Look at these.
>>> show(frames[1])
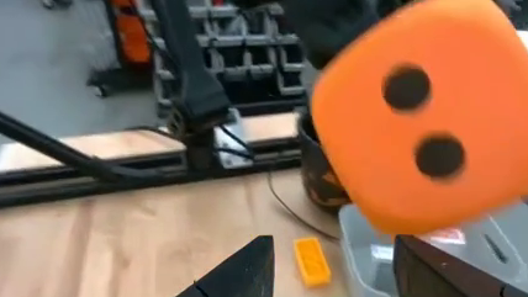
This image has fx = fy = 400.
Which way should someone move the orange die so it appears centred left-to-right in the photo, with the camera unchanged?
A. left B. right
A
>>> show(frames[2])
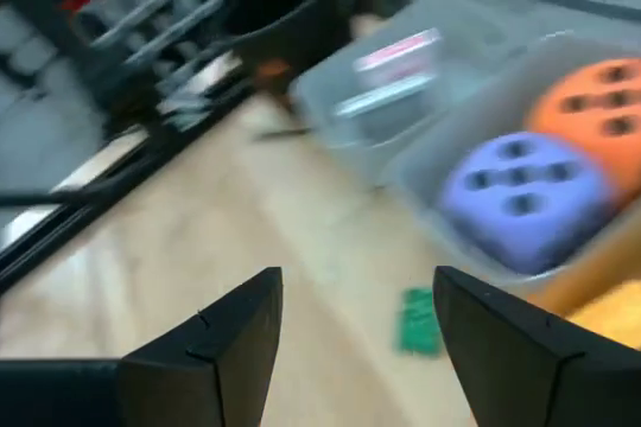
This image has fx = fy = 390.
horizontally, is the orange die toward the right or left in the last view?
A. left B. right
B
